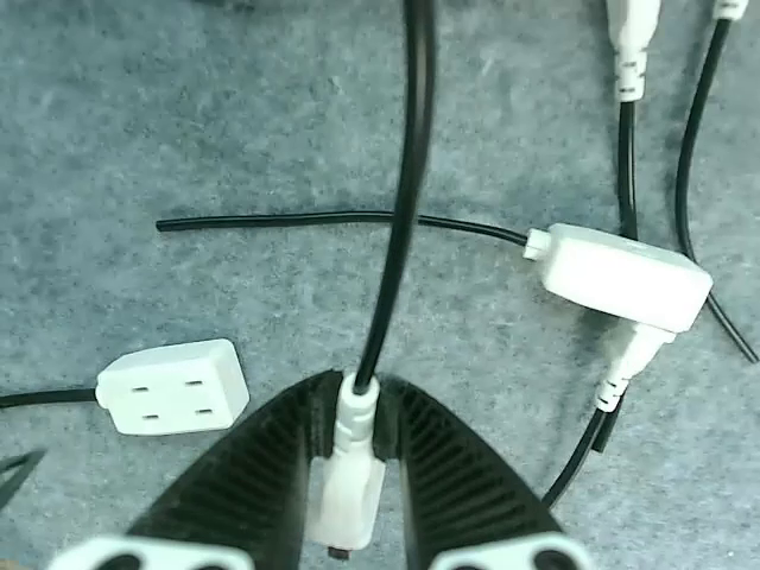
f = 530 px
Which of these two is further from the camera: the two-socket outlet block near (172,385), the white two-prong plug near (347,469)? the two-socket outlet block
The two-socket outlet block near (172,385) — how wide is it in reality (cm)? 3.2 cm
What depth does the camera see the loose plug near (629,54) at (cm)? 15.8 cm
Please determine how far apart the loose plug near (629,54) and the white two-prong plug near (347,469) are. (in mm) 141 mm
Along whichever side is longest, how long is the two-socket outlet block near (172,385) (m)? 0.052 m
